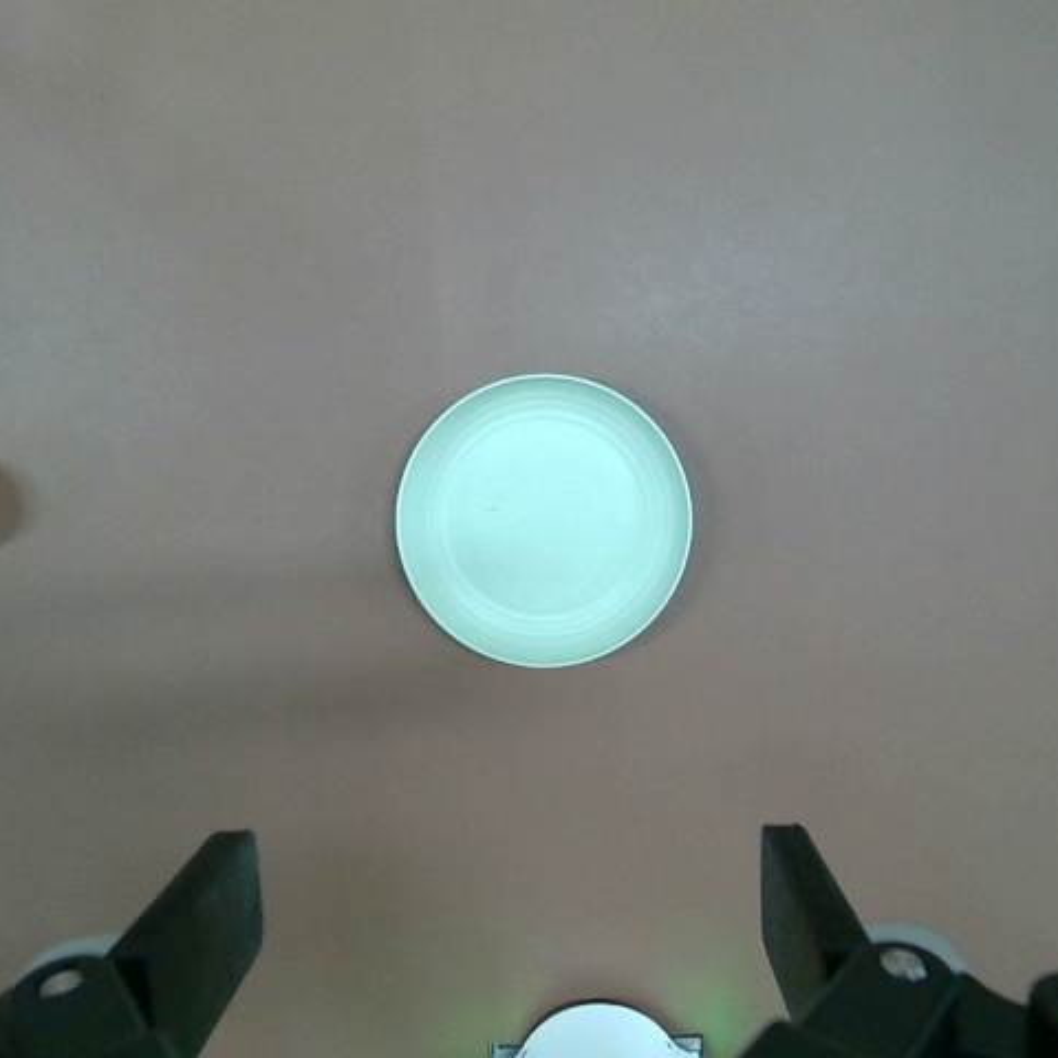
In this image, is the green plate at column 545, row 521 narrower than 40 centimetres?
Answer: Yep
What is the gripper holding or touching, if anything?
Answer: The gripper is open and isn't holding or touching anything.
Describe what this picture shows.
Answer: A round, pale mint-green plate sits on a plain brownish-grey surface, with the dark fingers of a gripper and a white rounded part visible along the bottom edge.
